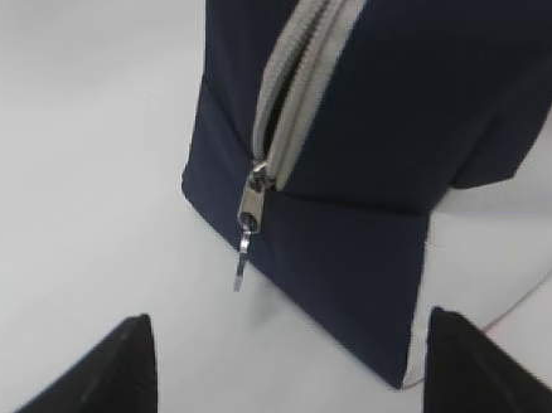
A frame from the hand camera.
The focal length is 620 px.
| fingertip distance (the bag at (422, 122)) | 7.4 cm |
